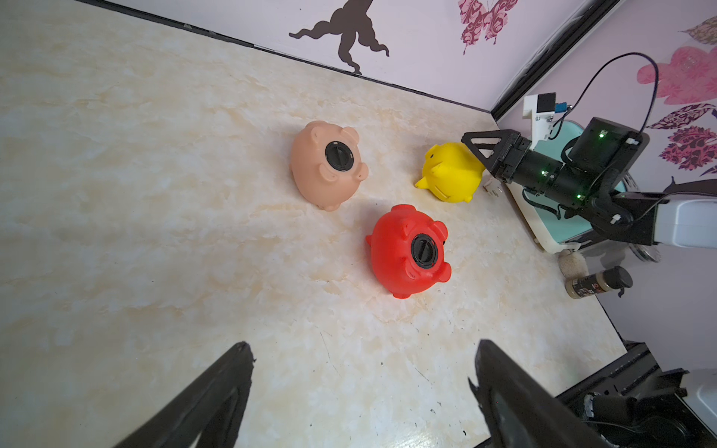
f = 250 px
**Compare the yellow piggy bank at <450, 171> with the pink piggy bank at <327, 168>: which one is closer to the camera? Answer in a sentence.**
Of the yellow piggy bank at <450, 171> and the pink piggy bank at <327, 168>, nearest the camera position is the pink piggy bank.

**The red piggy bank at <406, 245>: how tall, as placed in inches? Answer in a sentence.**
The red piggy bank at <406, 245> rises 4.0 inches from the tabletop.

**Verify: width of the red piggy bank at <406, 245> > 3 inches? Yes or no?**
Yes.

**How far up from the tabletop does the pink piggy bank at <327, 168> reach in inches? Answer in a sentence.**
The pink piggy bank at <327, 168> rises 4.0 inches from the tabletop.

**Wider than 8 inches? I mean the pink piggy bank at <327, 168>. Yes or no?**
No.

